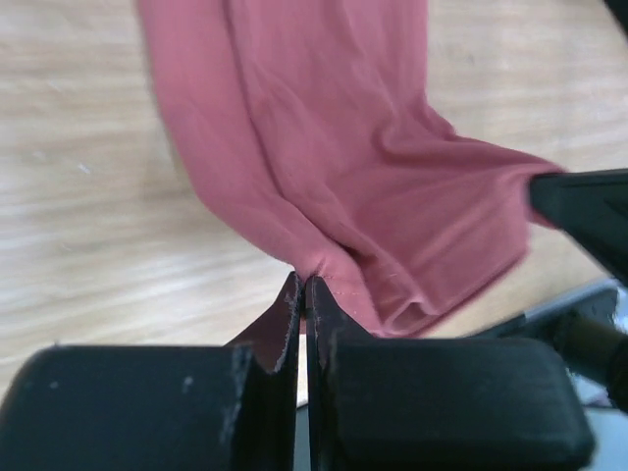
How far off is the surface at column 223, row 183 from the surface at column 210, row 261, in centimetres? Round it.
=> 5cm
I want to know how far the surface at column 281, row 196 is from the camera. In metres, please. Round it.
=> 0.22m
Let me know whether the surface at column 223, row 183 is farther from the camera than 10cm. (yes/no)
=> Yes
